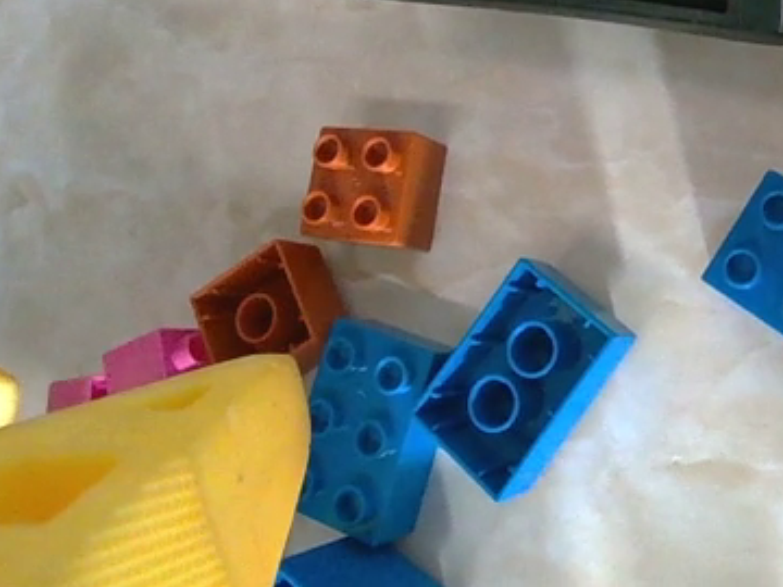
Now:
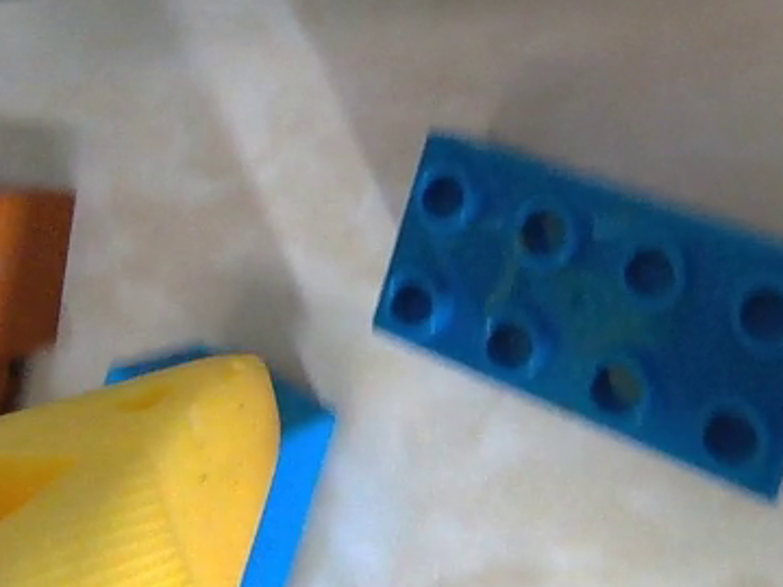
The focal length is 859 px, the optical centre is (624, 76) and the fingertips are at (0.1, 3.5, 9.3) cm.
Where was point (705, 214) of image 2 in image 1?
out of view
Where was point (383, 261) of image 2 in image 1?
[692, 242]
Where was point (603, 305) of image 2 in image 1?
out of view
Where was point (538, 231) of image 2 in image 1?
out of view
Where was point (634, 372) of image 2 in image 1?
out of view
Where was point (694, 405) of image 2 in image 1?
out of view
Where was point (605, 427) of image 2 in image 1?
out of view
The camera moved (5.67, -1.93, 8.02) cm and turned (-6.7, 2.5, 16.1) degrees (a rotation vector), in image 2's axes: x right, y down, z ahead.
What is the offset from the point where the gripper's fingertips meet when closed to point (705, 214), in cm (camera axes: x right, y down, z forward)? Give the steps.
In image 1: out of view, so can't triangulate
Depth by eye ≈ 13.4 cm
Right of the camera = (x − centre x) × depth ÷ focal length = (705 − 624) × 13.4 ÷ 859 = 1.3 cm
Down from the camera = (y − centre y) × depth ÷ focal length = (214 − 76) × 13.4 ÷ 859 = 2.2 cm
From the fingertips = (right, down, depth) − fingertips = (1.3, 2.2, 13.4) − (0.1, 3.5, 9.3) = (1.2, -1.3, 4.1) cm
If I closed now, would that point be between the fingertips? no
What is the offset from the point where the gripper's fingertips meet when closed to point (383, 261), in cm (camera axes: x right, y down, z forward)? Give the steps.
In image 1: (692, 242)
Lens distortion: small
With the camera's turn undone = (692, 242) rotated by (6.7, -2.5, -16.1) degrees = (683, 121)
Disparity in x = 683 − 383 = 300 px
Pixels from centre = 683 − 624 = 59 px
Depth = (focal length × move right − pixels from centre × move ahead) ÷ disparity = (859 × 5.67 − 59 × 8.02) ÷ 300 = (4870.53 − 473.18) ÷ 300 = 4397.35 ÷ 300 = 14.7 cm
Right of the camera = (x − centre x) × depth ÷ focal length = (383 − 624) × 14.7 ÷ 859 = -4.1 cm
Down from the camera = (y − centre y) × depth ÷ focal length = (261 − 76) × 14.7 ÷ 859 = 3.2 cm
From the fingertips = (right, down, depth) − fingertips = (-4.1, 3.2, 14.7) − (0.1, 3.5, 9.3) = (-4.2, -0.3, 5.4) cm
If I closed now, would that point be between the fingertips? no
